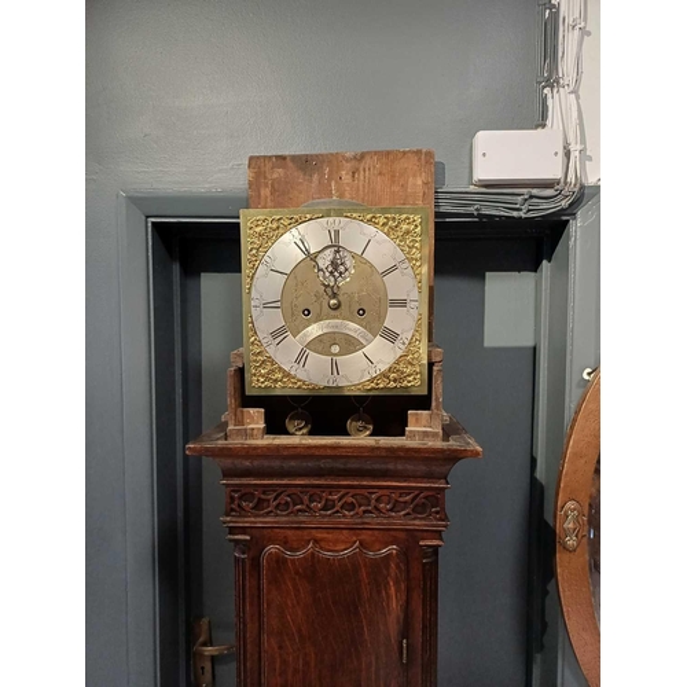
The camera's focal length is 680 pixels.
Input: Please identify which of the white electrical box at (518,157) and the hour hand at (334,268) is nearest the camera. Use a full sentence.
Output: Depth-wise, of the white electrical box at (518,157) and the hour hand at (334,268), the nearer is the hour hand.
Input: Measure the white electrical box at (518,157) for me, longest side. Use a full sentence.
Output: From one end to the other, the white electrical box at (518,157) is roughly 172 millimetres.
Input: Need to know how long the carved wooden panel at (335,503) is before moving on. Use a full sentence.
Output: From one end to the other, the carved wooden panel at (335,503) is roughly 354 millimetres.
